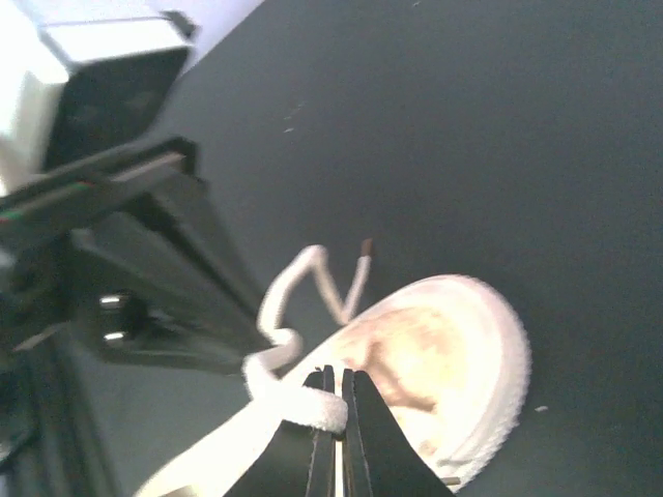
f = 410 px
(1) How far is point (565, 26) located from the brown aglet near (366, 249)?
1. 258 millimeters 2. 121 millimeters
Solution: 1.
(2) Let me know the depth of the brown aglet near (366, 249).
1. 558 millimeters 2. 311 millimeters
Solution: 2.
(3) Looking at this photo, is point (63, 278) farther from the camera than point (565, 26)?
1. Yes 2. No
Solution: 2.
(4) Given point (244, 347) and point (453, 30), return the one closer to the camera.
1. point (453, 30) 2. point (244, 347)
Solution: 2.
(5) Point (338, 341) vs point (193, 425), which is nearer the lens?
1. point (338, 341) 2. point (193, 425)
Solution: 1.
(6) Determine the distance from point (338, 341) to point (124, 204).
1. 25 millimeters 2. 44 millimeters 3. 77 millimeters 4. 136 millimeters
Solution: 4.
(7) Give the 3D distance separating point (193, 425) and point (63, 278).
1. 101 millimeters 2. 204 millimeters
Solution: 2.
